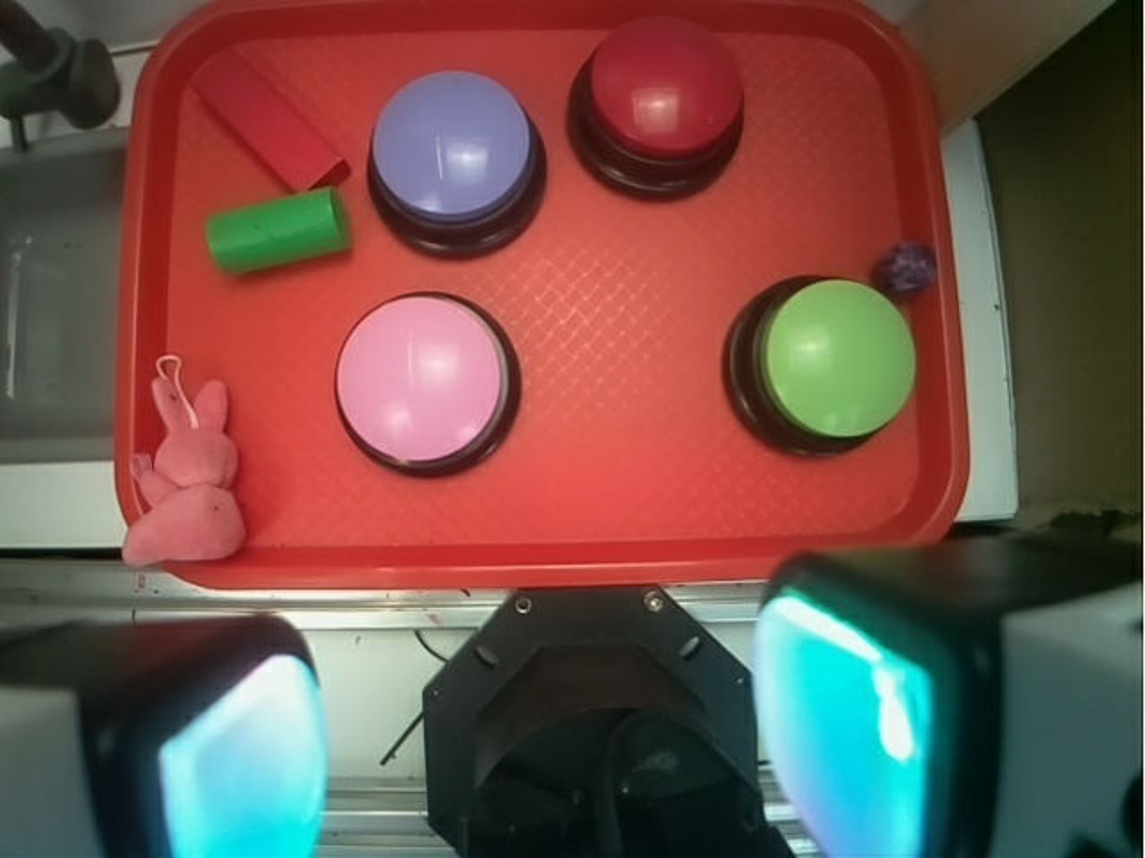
[request] When the wrist drifts left in the image from above the short green cylinder at x=278, y=233, is it going away from or toward the green button at x=829, y=361? Answer in JSON.
[reply] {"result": "away from"}
[request] To touch the short green cylinder at x=278, y=233 and then the green button at x=829, y=361, should the gripper travel to the right or left? Answer in JSON.
[reply] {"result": "right"}
